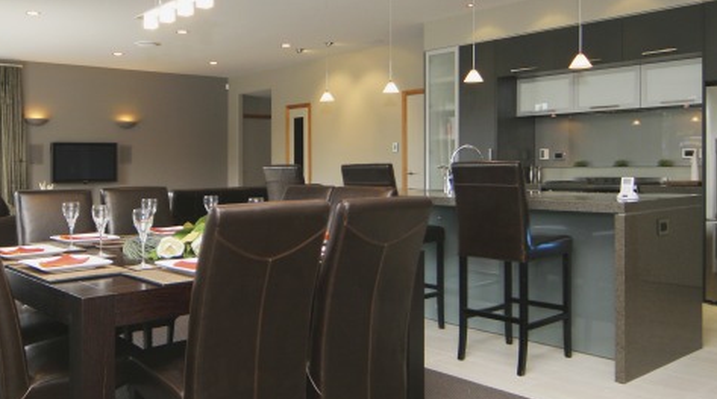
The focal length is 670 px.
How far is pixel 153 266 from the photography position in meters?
2.25

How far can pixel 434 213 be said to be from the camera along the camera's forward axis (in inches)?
175

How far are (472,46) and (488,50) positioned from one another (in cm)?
19

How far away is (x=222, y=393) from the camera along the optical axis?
71.4 inches

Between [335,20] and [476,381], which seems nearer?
[476,381]

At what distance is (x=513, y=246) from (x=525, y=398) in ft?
2.50

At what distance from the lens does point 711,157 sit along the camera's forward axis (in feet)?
17.7

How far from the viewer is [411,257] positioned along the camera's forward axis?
7.58 feet

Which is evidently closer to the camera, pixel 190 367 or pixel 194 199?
pixel 190 367

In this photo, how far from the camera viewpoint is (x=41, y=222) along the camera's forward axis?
3305 mm

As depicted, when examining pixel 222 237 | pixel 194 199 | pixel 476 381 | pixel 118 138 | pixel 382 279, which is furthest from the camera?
pixel 118 138

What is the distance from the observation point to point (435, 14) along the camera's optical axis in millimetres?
7026

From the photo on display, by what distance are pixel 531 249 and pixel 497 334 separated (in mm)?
1016

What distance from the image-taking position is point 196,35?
25.3 ft

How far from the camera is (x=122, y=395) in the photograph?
9.94ft

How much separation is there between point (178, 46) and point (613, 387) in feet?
22.2

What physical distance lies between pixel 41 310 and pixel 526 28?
5.58 m

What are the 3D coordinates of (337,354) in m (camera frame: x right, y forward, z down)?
(-0.07, 2.12, 0.49)

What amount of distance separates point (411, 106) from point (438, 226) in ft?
14.3

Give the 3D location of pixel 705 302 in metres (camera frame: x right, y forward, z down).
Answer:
(2.70, 5.53, 0.81)

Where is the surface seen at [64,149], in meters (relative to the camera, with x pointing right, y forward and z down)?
(-4.37, 9.56, -0.74)

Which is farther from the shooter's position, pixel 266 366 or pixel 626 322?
pixel 626 322

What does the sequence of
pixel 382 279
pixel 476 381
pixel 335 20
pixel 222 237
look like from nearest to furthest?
pixel 222 237 < pixel 382 279 < pixel 476 381 < pixel 335 20
